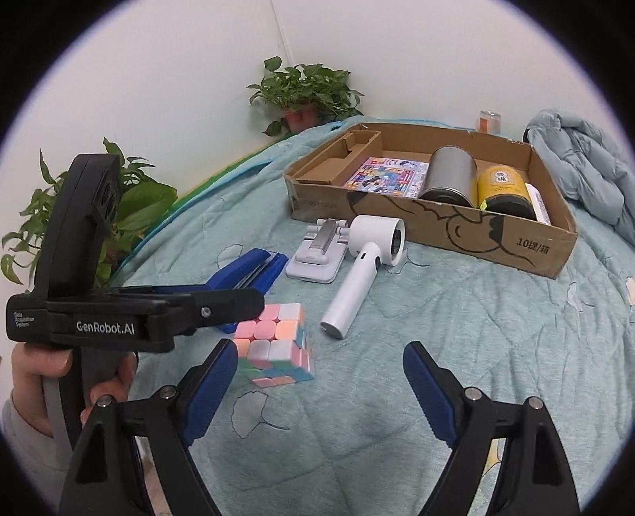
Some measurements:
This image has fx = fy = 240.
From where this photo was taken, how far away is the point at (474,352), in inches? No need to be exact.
7 in.
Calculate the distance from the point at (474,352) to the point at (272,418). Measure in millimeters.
198 mm.
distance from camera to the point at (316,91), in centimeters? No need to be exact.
76 cm.
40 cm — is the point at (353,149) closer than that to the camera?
No.
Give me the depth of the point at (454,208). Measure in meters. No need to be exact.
0.24 m.
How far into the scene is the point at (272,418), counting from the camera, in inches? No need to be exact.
7 in.
